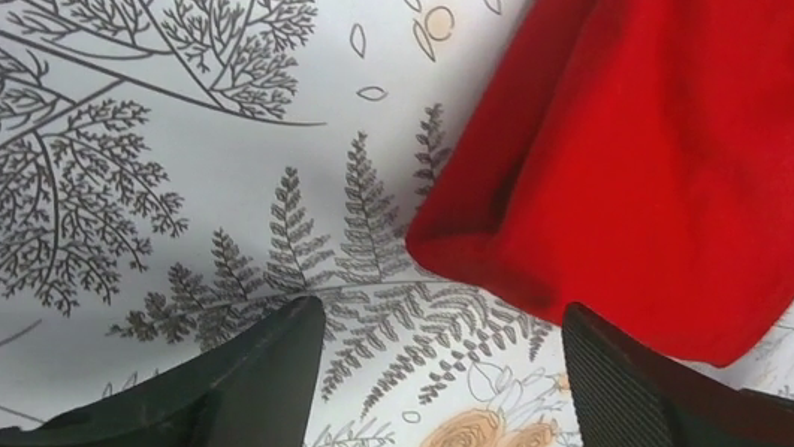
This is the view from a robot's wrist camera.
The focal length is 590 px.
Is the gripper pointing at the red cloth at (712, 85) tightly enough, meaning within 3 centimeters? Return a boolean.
false

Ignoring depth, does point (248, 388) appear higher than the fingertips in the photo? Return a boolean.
false

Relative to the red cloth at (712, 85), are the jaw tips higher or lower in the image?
lower

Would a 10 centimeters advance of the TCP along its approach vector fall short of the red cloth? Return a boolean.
false

